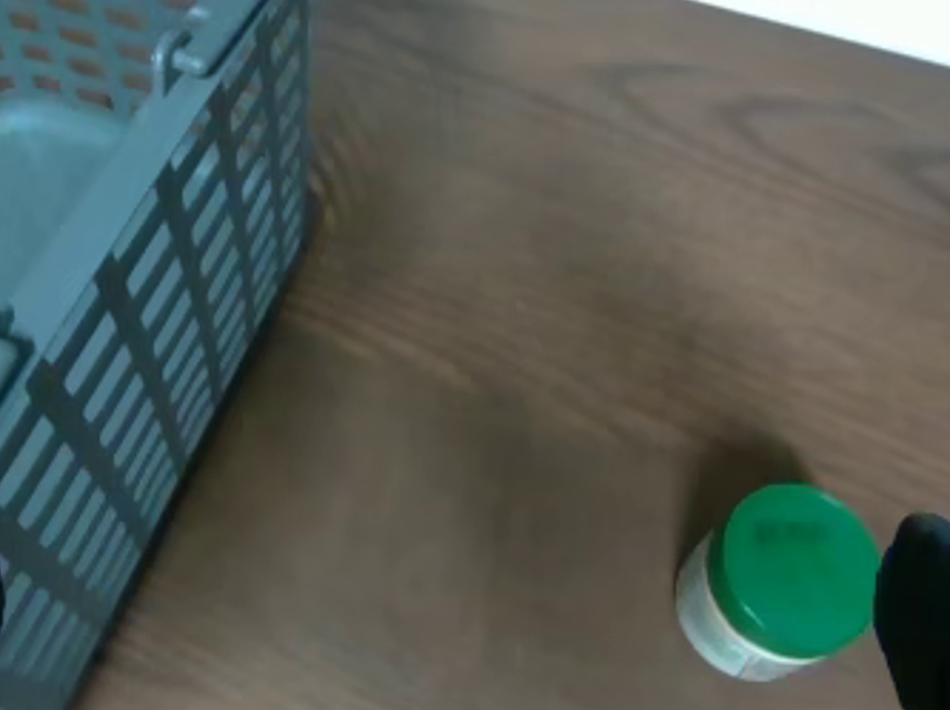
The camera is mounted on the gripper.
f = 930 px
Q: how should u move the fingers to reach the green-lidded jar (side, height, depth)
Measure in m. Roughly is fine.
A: right by 0.14 / down by 0.22 / forward by 0.20
